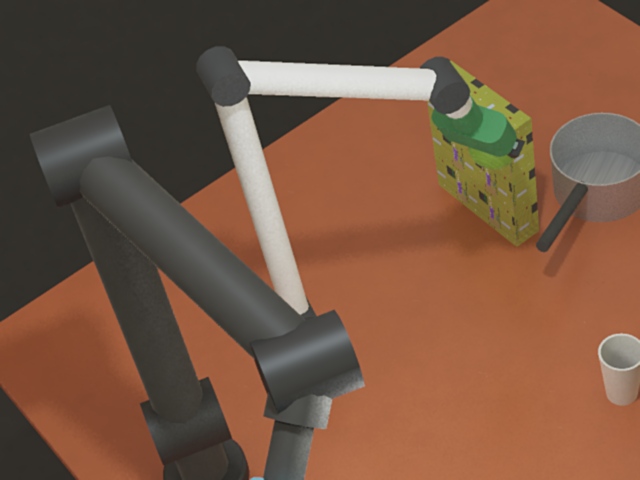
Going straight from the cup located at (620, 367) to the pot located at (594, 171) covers 0.44 m.
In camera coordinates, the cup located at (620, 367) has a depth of 2.37 m.
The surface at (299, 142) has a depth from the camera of 2.85 m.
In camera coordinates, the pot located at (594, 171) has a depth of 2.68 m.
